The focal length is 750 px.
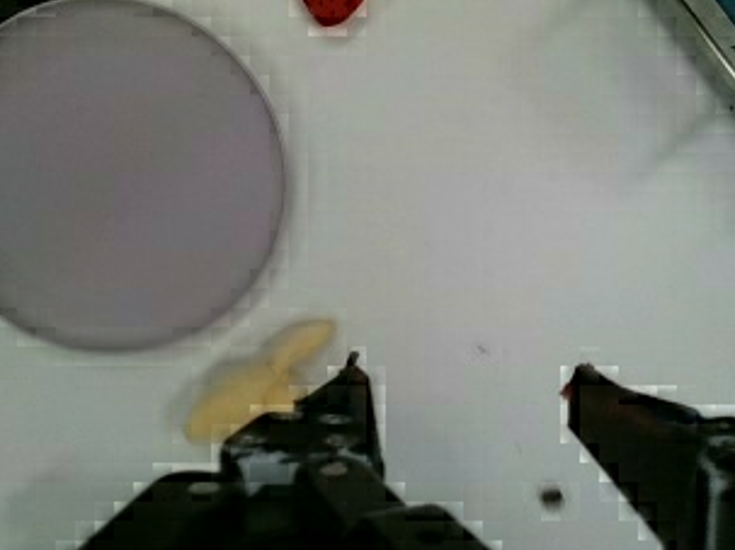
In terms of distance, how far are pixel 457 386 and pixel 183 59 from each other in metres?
0.295

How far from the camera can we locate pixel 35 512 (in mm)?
528

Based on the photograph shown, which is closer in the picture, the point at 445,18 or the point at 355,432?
the point at 355,432

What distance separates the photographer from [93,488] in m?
0.528

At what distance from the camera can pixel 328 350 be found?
0.535 m

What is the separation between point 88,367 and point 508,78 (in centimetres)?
36.5

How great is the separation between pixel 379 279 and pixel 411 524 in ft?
1.475

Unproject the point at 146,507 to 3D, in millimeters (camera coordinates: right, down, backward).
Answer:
(-29, 31, -99)

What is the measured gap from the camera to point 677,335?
54.6 centimetres

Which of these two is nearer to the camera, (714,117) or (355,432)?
(355,432)

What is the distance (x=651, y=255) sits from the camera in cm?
54.6

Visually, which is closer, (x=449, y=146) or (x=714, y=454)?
(x=714, y=454)

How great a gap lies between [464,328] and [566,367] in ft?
0.253

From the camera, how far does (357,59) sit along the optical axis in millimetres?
539

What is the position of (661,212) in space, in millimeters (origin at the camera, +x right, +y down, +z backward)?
(209, -45, -547)

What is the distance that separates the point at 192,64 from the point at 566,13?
0.882ft

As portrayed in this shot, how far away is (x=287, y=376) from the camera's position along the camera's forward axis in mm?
532

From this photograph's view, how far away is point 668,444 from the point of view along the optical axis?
14.0 cm

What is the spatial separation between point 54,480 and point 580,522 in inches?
14.77

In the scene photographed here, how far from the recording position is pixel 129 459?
1.734 ft

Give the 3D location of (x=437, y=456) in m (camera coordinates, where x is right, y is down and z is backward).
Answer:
(0.050, 0.130, -0.540)
